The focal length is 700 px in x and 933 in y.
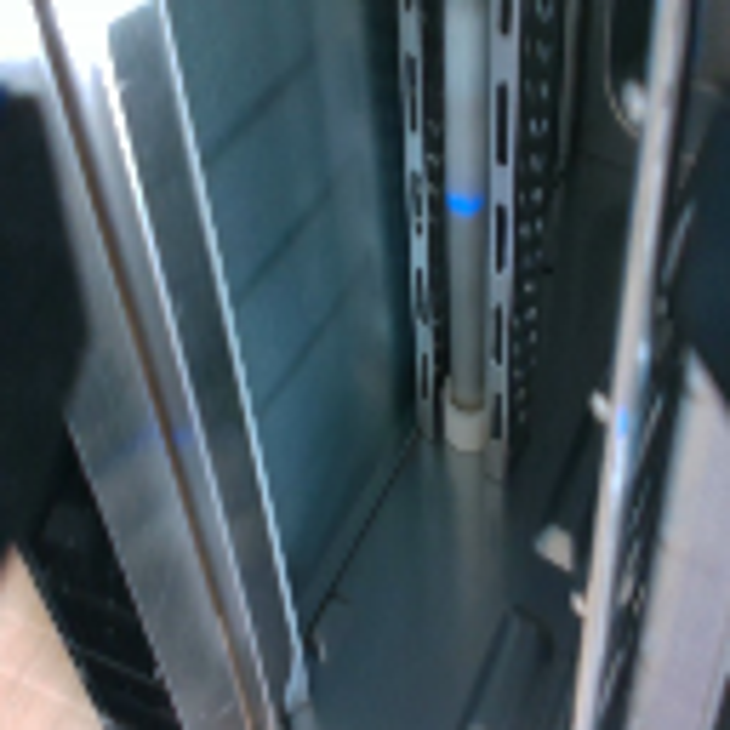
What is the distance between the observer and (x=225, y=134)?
0.420ft

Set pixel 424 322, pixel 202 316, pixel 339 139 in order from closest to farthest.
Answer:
pixel 202 316, pixel 339 139, pixel 424 322

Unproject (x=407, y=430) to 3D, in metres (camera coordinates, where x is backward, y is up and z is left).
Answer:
(-0.229, -0.016, -0.014)

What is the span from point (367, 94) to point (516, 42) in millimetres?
35

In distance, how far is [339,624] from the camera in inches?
7.77

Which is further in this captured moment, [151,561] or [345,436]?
[345,436]

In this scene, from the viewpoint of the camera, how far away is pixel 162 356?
11.4 cm

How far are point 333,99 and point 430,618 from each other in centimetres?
10.8

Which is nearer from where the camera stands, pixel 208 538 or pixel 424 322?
pixel 208 538

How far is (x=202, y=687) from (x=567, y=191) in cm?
19.8

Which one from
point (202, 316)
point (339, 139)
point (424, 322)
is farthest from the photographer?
point (424, 322)

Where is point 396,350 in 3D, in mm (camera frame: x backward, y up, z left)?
(-210, 3, -9)

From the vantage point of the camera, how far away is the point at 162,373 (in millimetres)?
115

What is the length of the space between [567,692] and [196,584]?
0.098m

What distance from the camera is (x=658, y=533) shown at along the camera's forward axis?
106mm

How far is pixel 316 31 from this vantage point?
0.475 feet

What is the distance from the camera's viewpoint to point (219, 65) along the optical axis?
0.123m

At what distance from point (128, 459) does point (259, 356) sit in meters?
0.038

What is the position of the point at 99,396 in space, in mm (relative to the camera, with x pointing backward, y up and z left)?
(-114, -4, 43)

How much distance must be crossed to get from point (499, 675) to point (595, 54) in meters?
0.185

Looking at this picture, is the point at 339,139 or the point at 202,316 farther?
the point at 339,139

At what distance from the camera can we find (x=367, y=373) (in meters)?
0.199

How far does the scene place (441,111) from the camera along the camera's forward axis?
0.583ft
